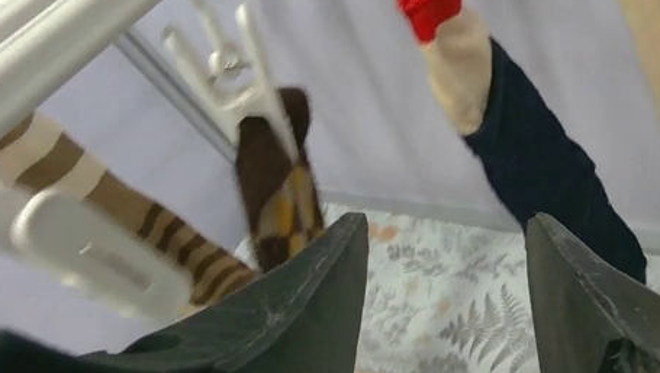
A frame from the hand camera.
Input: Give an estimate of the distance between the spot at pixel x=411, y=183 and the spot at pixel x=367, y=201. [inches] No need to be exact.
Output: 4 in
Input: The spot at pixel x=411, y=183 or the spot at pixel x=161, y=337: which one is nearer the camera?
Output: the spot at pixel x=161, y=337
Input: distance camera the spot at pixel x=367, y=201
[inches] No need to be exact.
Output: 35 in
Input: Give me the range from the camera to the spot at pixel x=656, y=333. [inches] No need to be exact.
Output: 3 in
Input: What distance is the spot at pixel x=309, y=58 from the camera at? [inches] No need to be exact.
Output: 28 in
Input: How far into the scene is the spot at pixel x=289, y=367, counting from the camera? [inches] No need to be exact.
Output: 3 in
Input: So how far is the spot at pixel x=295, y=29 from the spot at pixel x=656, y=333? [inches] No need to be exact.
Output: 25 in
